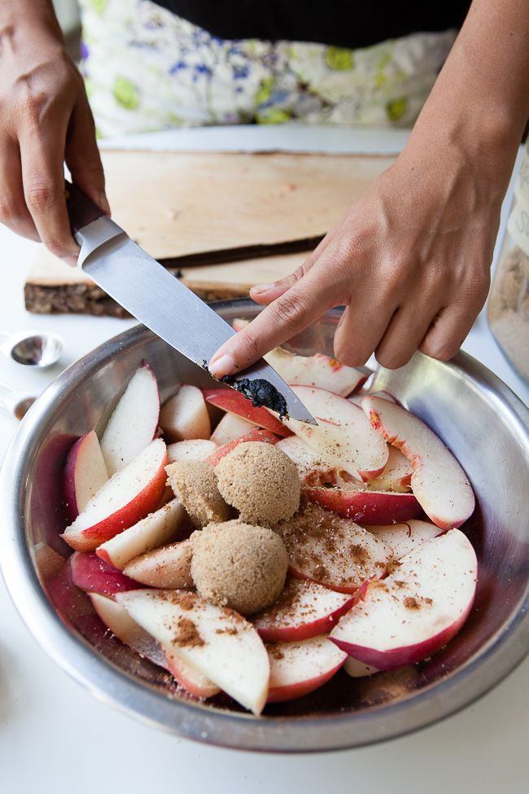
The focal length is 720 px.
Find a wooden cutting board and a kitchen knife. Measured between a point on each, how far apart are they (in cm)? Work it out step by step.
Wooden cutting board: at (214, 219), depth ≈ 56.8 cm
Kitchen knife: at (161, 297), depth ≈ 37.6 cm
Offset in the image plane ≈ 8.9 cm
Depth offset = 56.8 − 37.6 = 19.2 cm
Total distance = √(offset in the image plane² + depth offset²) = √(8.9² + 19.2²) = 21.2 cm
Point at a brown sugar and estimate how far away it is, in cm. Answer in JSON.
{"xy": [238, 565], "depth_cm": 30.2}
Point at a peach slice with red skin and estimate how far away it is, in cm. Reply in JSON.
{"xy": [205, 640], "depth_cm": 29.4}
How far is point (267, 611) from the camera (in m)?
0.315
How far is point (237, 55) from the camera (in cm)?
64.6
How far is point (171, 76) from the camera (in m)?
0.673
